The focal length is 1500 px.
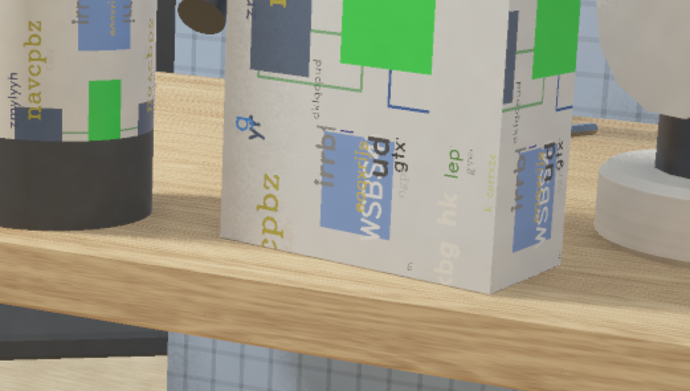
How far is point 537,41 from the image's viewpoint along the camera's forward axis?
1.936 feet

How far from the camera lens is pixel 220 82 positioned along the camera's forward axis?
1.15 meters

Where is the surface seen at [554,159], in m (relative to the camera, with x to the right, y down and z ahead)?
(0.087, -0.015, 0.620)

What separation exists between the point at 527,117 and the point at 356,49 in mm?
75

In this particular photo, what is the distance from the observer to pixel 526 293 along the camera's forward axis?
596 mm

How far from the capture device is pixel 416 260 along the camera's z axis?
1.990 ft

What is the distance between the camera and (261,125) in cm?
64.1

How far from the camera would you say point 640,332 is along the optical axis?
551 mm

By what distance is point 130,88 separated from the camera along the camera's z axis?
2.194 feet

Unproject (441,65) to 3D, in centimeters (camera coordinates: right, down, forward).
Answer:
(3.8, -5.1, 58.6)

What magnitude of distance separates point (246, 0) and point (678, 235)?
21.1 centimetres

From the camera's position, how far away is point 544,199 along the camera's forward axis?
2.029 feet

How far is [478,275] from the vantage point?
0.59 meters

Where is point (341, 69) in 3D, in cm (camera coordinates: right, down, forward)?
(-0.2, -5.2, 61.3)
